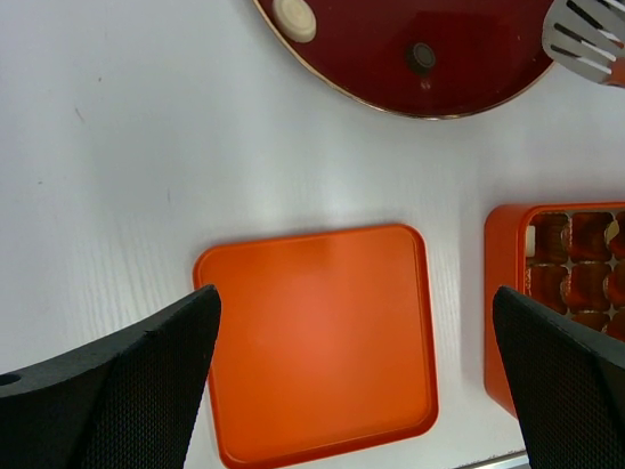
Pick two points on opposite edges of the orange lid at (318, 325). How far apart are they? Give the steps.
Real span ≈ 18.7 cm
Endpoints: (305, 236), (337, 454)
Span in pixels = √((337 − 305)² + (454 − 236)²) = 220 px
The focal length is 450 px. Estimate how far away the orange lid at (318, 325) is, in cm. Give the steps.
Distance from the camera = focal length × real span ÷ span in pixels = 450 × 18.7 ÷ 220 = 38.2 cm
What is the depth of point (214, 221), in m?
0.340
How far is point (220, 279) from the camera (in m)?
0.344
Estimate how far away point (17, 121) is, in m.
0.303
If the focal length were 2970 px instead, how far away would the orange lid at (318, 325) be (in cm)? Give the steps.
Distance from the camera = focal length × real span ÷ span in pixels = 2970 × 18.7 ÷ 220 = 252.4 cm
